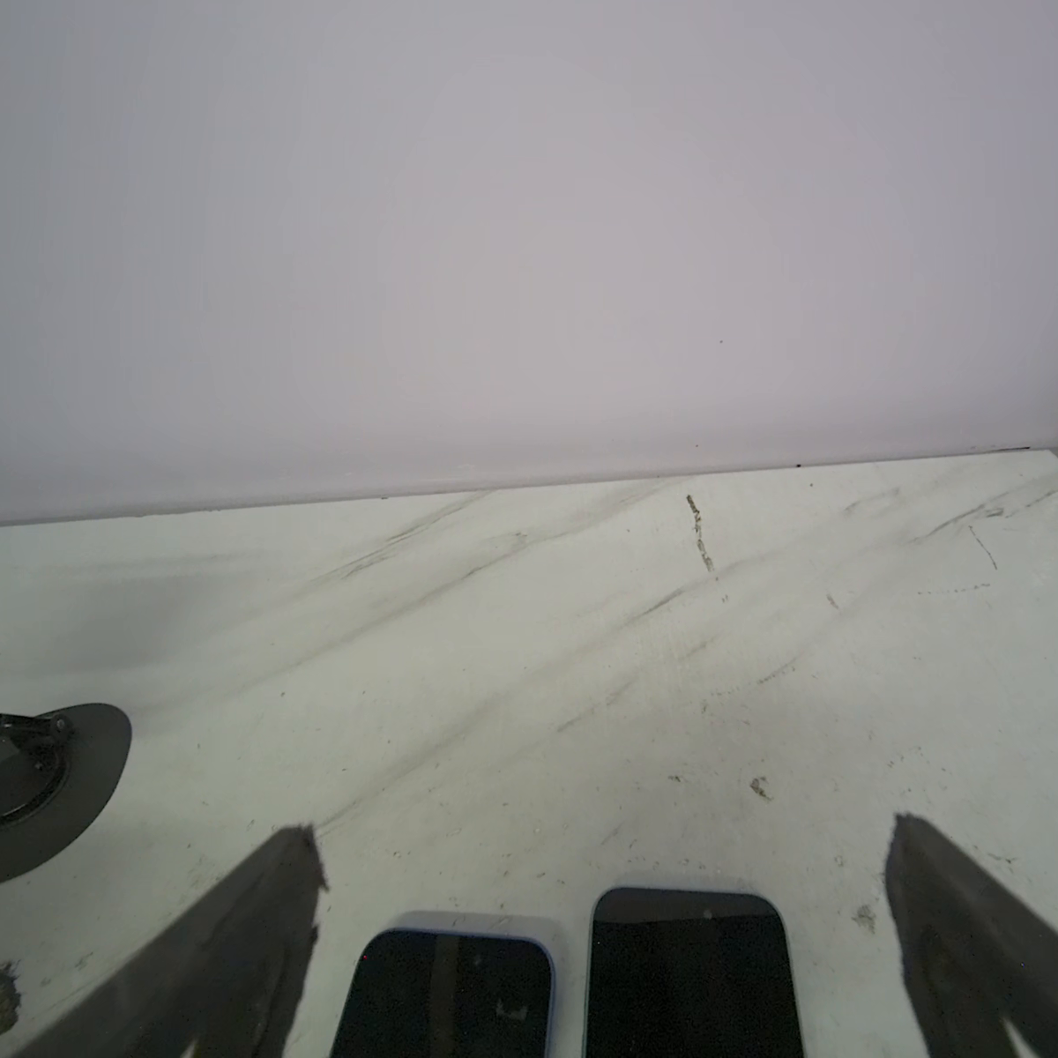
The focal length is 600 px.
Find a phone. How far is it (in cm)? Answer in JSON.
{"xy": [688, 986], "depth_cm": 20.2}
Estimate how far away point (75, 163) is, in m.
0.330
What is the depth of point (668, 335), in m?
0.407
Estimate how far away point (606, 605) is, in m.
0.345
